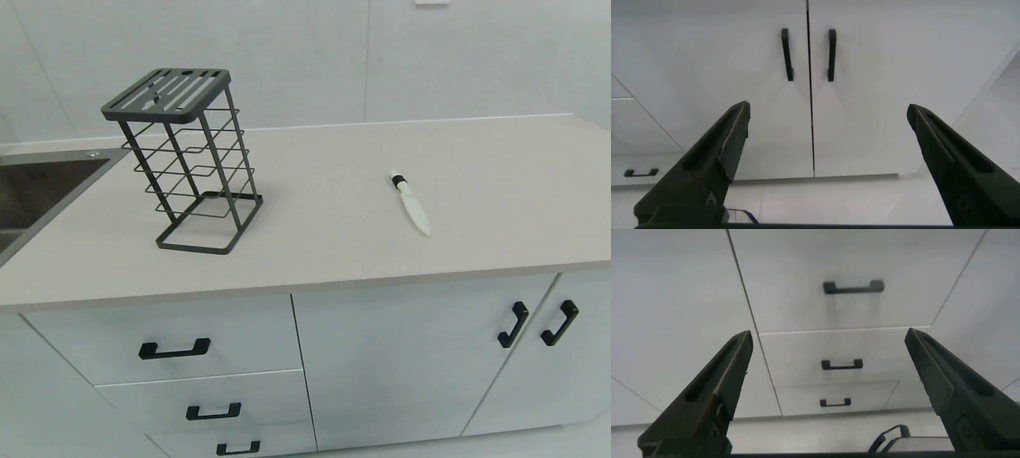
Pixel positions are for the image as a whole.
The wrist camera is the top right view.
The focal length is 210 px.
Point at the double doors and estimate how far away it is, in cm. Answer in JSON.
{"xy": [879, 114], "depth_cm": 48.9}
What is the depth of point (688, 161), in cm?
7.9
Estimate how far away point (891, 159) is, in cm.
63.2
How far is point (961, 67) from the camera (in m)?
0.396
